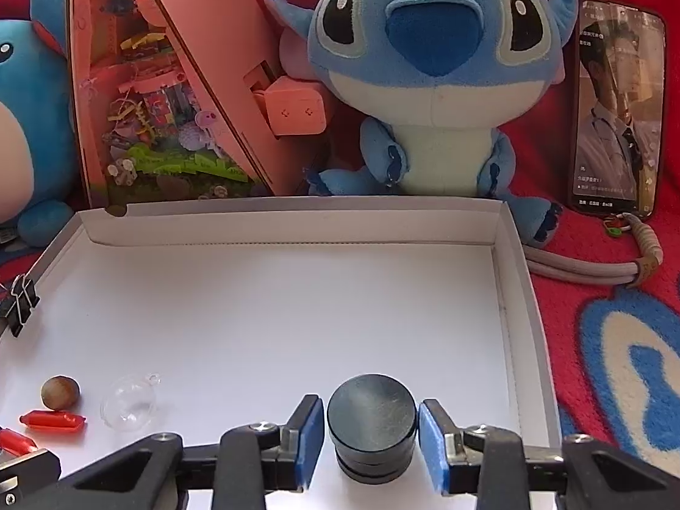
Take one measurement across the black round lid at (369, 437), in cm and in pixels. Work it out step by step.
True span ≈ 4.0 cm
Opposite edges: (366, 475), (376, 374)
Span in pixels = √((376 − 366)² + (475 − 374)²) = 101 px
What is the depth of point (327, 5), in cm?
21.5
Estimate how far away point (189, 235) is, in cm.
28.6
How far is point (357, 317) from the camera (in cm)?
24.2
